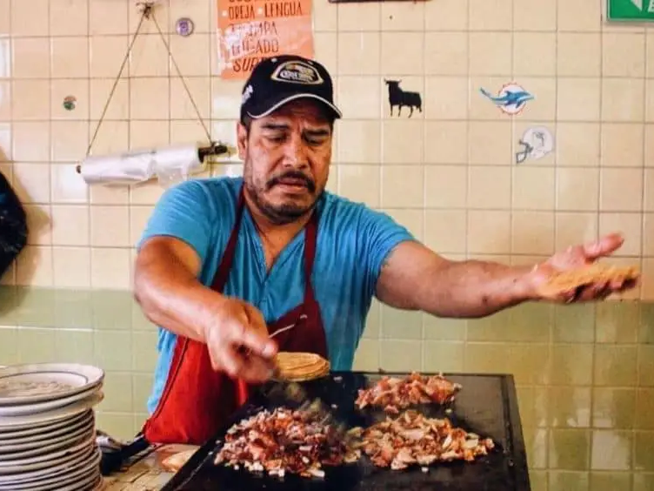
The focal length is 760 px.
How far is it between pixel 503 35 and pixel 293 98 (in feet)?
3.54

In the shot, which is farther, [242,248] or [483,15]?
[483,15]

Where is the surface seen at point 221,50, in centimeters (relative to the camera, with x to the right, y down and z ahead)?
(-36, -66, 254)

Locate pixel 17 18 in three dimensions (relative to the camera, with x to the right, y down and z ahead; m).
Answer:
(-1.08, -0.79, 2.63)

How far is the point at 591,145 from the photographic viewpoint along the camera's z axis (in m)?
2.47

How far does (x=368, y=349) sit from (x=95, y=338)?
3.15 ft

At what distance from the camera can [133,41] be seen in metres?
2.58

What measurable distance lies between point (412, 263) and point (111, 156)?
127cm

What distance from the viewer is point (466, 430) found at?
129 centimetres

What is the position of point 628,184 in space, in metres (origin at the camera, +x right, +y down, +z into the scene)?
(0.97, -0.20, 2.47)

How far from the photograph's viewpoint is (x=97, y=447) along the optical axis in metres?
1.30

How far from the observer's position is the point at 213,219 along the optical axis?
1721 mm

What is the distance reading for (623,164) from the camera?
2.46 m

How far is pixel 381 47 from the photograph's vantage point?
2489 mm

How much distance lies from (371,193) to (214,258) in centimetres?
93

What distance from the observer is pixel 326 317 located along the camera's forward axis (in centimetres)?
178

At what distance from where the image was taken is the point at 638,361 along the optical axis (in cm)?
249

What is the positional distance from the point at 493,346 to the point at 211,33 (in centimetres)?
140

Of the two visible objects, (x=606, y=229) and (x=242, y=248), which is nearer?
(x=242, y=248)

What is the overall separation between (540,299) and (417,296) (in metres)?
0.40

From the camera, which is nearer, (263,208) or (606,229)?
(263,208)
